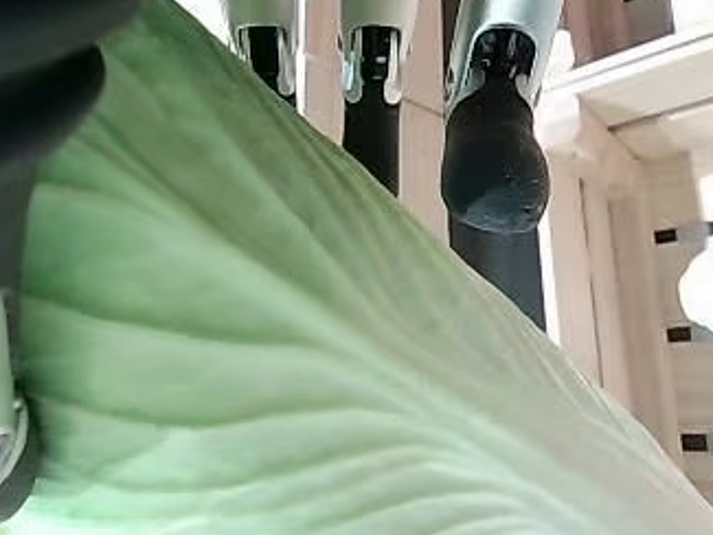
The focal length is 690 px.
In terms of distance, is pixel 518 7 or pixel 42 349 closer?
pixel 42 349

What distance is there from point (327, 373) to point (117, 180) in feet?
0.13

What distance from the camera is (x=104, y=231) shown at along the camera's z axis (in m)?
0.09

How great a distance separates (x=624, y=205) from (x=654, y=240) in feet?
0.17

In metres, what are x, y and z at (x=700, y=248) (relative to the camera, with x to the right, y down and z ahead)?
(0.256, -0.014, 0.537)

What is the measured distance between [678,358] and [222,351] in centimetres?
51.1

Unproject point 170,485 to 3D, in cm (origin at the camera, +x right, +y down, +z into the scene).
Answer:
(-2.7, 3.2, 10.0)

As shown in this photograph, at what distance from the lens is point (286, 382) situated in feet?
0.33

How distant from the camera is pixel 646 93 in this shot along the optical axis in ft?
1.53

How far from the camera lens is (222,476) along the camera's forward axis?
101 millimetres

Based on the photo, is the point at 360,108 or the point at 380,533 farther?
the point at 360,108

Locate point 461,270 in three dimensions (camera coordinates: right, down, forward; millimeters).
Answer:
(18, 0, 124)

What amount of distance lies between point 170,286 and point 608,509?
9.7 cm

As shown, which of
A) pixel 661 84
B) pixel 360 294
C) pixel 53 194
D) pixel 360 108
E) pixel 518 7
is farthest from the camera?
pixel 661 84

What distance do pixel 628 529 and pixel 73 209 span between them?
0.12 metres

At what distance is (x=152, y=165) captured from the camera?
0.290ft

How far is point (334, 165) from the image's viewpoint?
0.11m

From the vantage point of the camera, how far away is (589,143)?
0.48 meters

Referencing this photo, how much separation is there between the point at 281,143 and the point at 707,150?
524mm

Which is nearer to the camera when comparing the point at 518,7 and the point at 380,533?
the point at 380,533

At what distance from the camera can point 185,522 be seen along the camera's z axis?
10.3 cm

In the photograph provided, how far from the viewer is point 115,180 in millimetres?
85

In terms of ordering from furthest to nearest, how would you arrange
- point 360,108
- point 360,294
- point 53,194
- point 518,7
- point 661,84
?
point 661,84 → point 360,108 → point 518,7 → point 360,294 → point 53,194
